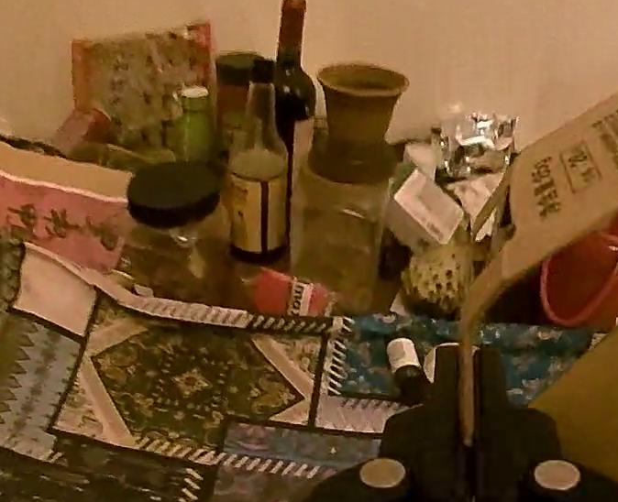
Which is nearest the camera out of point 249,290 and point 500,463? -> Point 500,463, I think.
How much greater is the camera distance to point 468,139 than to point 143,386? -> Around 243 mm deeper.
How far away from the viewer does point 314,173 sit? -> It's 536 mm away.
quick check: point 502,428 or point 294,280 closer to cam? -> Point 502,428 is the nearer one.
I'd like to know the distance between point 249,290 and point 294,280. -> About 46 mm, straight-line.
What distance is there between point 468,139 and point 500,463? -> They're about 718 mm apart.
